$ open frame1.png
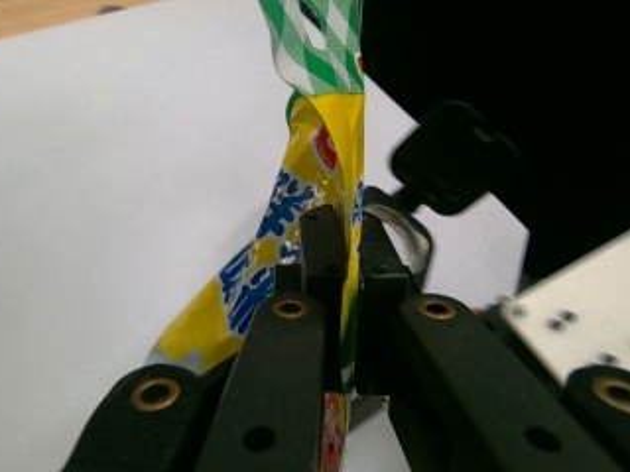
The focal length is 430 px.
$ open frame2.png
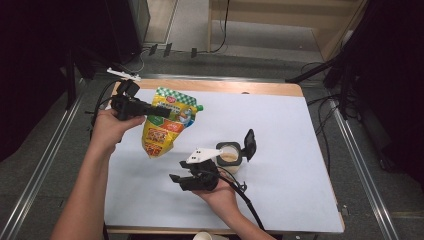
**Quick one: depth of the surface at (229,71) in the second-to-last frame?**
0.432 meters

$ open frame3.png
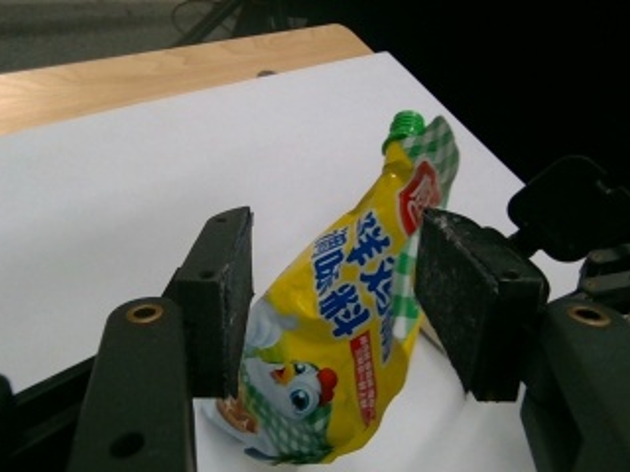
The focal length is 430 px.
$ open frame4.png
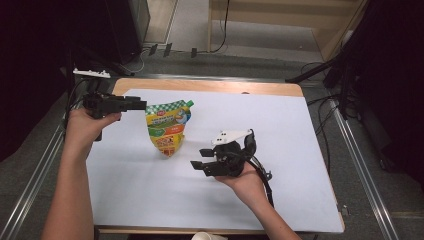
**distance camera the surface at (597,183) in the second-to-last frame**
0.328 meters

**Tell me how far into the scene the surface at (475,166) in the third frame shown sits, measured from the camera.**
0.586 meters

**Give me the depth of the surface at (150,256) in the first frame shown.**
0.289 meters

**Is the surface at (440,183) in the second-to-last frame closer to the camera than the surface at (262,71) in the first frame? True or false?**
true

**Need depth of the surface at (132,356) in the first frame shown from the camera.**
0.252 meters

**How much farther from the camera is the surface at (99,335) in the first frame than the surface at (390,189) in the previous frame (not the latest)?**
0.049 meters

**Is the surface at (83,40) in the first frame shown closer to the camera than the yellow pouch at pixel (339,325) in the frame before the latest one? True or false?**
false

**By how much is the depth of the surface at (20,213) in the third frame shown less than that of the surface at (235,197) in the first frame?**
0.085 meters

